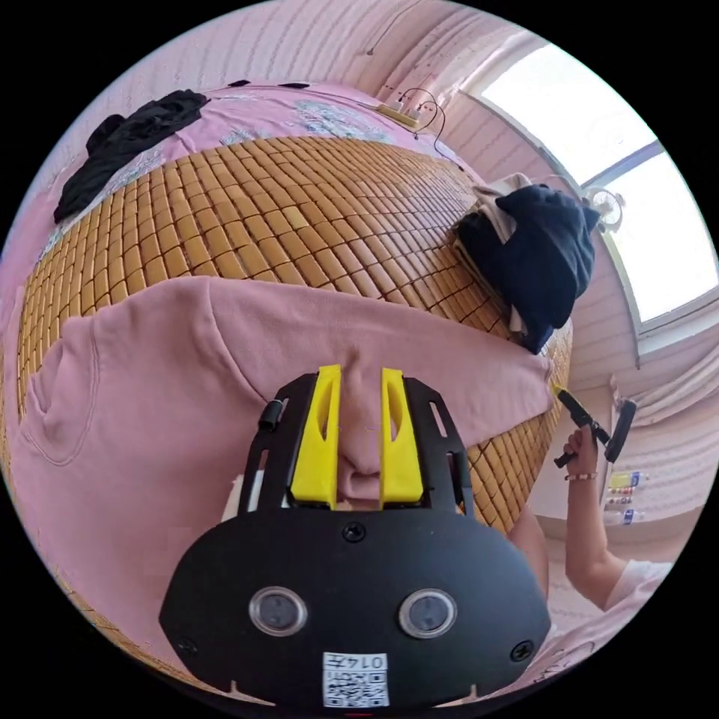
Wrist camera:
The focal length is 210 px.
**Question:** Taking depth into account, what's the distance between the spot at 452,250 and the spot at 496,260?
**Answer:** roughly 8.4 centimeters

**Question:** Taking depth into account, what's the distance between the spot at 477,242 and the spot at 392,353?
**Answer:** roughly 27.7 centimeters

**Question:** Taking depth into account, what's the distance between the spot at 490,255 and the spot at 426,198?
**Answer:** roughly 20.0 centimeters

